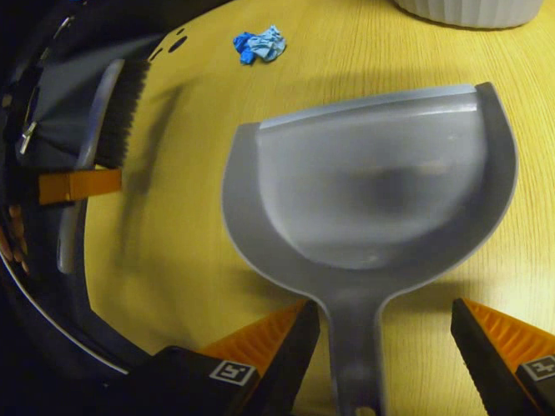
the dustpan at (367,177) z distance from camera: 0.168 m.
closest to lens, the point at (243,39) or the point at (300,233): The point at (300,233).
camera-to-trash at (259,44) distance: 0.233 m.
